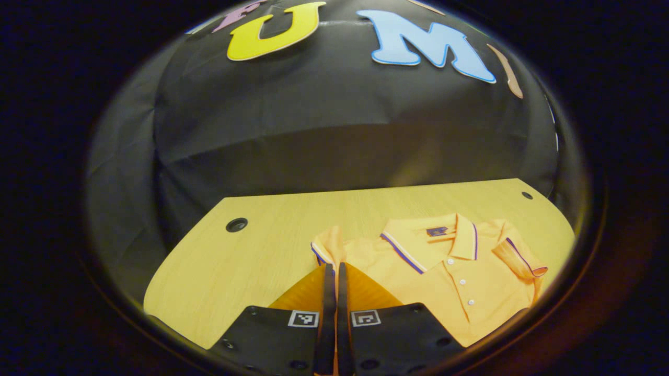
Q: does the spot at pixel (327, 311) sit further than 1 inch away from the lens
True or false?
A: true
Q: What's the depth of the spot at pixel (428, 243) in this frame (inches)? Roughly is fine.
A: The distance from the camera to the spot at pixel (428, 243) is 8 inches.
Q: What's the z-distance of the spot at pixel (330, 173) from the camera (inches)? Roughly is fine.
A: Looking through the camera, the spot at pixel (330, 173) is about 16 inches away.
